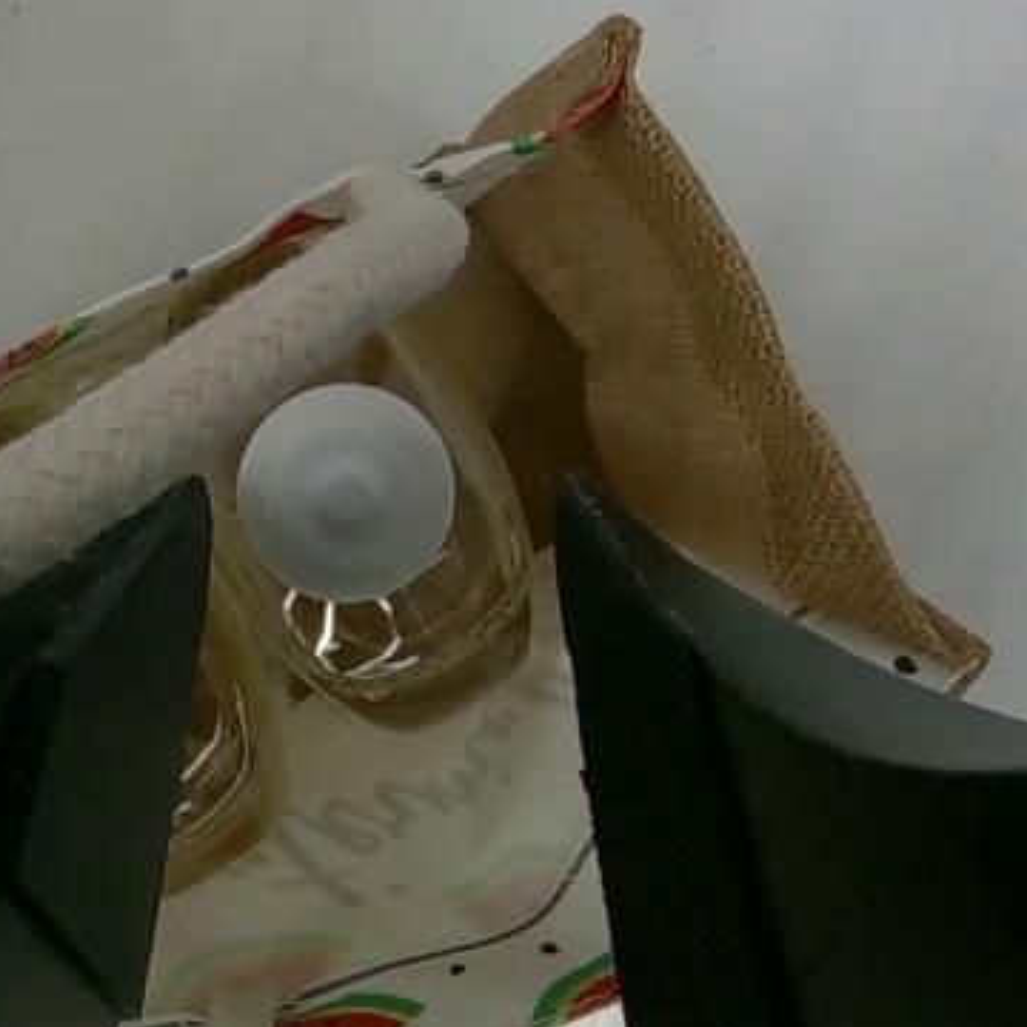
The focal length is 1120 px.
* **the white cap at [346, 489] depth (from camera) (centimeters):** 14.6
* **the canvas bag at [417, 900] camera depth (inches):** 9.1
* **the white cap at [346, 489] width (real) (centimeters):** 3.0
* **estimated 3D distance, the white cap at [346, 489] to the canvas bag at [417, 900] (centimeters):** 12.9
